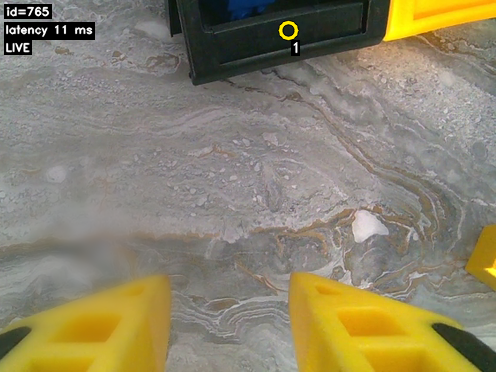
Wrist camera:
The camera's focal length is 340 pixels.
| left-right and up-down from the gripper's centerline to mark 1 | 0.03 m right, 0.06 m up |
